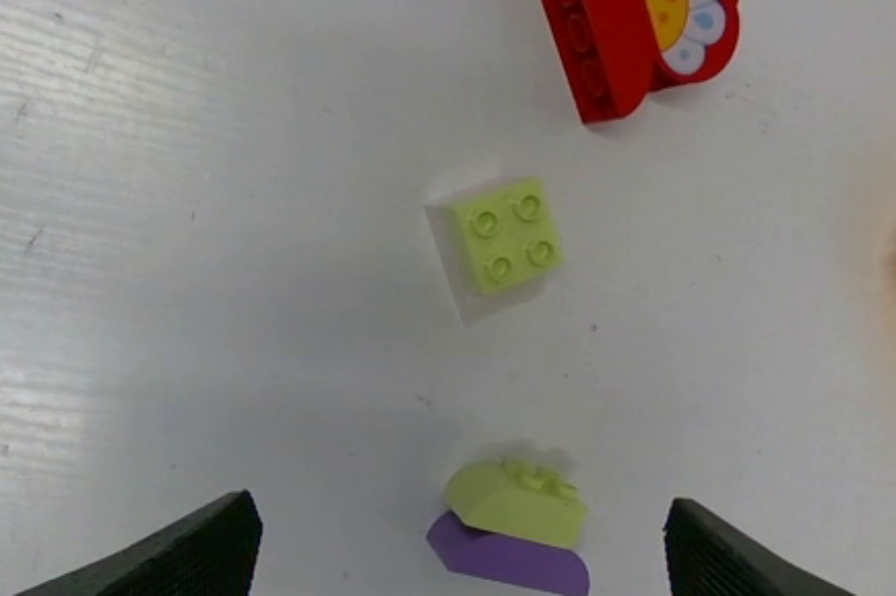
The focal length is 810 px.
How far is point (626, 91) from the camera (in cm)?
28.1
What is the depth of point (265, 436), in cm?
30.0
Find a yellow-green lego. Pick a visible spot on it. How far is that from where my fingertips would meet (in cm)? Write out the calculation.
Where the fingertips would meet: at (458, 507), depth: about 14.9 cm
Yellow-green lego: at (508, 498), depth: about 30.6 cm
Forward = object depth - fingertip depth = 30.6 - 14.9 = 15.7 cm
Right of the fingertips: about 1.3 cm
Down from the fingertips: about 1.5 cm
Total distance = sqrt(forward^2 + right^2 + down^2) = sqrt(15.7^2 + 1.3^2 + 1.5^2) = 15.8 cm
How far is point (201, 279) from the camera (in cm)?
27.9
